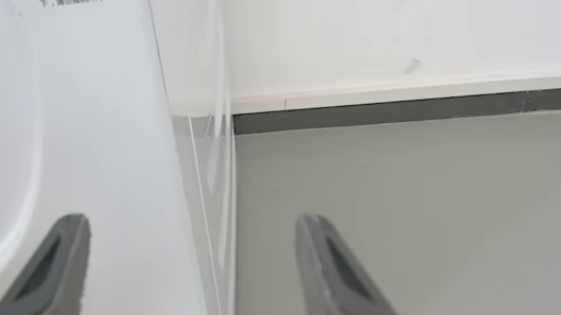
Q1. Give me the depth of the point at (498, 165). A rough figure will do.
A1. 0.88 meters

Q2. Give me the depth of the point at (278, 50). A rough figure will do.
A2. 0.90 meters

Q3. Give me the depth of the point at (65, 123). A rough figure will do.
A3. 0.27 meters

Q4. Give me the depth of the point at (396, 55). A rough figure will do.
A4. 0.91 meters

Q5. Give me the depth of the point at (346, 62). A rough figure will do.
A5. 0.92 meters

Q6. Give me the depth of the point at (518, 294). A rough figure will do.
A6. 0.68 meters

